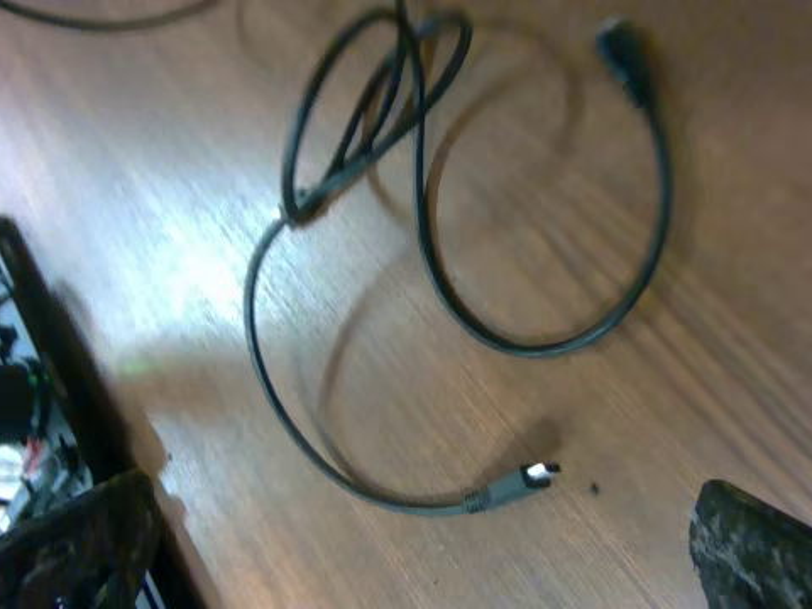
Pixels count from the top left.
Right or left: which way to slide the gripper toward the small plug at <619, 43>?
=> Right.
Along the gripper's axis, how far is the small plug at <619, 43> ahead of the jaws?
=> 204 millimeters.
